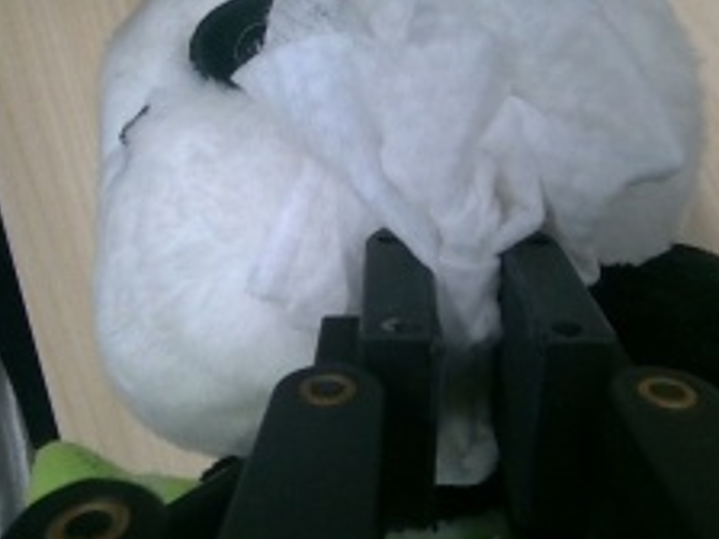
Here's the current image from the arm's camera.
The real-world distance between point (14,453) and point (415,136) is approximately 27 cm.
The real-world distance between point (592,171) and the crumpled white wipe @ (434,107) is approximately 2 cm.
The real-world distance between point (621,476) and point (717,409) is approximately 1 cm.
From the look of it, the crumpled white wipe @ (434,107) is 9 cm from the camera.
Relative to the camera, point (14,453) sits at a depth of 29 cm.
